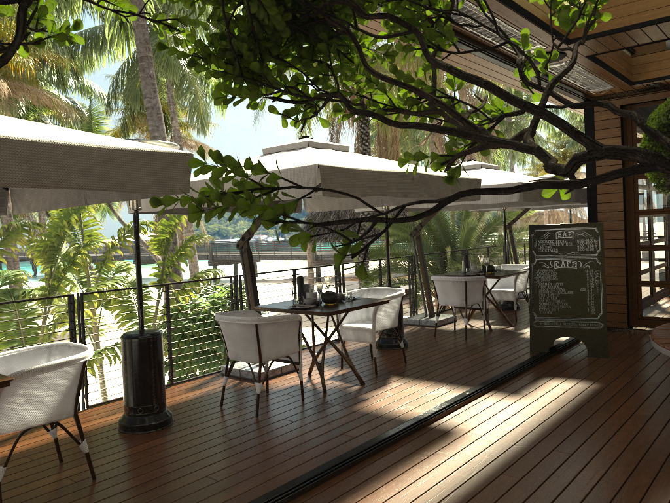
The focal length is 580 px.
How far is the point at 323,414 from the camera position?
14.8 ft

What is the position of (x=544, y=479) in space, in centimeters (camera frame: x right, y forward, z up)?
(117, 323, -133)

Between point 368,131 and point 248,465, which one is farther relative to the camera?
point 368,131

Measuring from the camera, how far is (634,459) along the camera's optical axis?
3.44m

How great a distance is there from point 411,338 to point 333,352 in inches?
45.8

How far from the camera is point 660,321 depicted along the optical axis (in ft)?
23.6

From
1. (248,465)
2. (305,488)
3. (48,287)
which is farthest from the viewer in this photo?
(48,287)

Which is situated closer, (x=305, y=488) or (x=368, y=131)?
(x=305, y=488)

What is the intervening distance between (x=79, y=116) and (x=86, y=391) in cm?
3272

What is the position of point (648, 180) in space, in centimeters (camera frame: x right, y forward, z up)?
(391, 724, 75)

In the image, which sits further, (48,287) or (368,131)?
(368,131)

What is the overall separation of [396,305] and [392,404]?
138cm

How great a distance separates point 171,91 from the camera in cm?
2451

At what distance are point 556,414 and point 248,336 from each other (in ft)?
7.86

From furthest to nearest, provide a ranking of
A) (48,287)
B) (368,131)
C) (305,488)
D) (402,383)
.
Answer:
(368,131) → (48,287) → (402,383) → (305,488)

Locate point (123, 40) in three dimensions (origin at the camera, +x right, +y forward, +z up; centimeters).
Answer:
(-529, 1449, 498)

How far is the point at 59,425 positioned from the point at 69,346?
1.82ft

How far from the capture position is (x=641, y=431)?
12.7 feet

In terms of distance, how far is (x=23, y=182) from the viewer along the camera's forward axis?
2393 mm

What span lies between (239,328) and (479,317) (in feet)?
17.1

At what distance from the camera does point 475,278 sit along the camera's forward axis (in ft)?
23.8

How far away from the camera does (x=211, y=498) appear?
3.17 m

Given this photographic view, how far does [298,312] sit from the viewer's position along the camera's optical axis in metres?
5.09
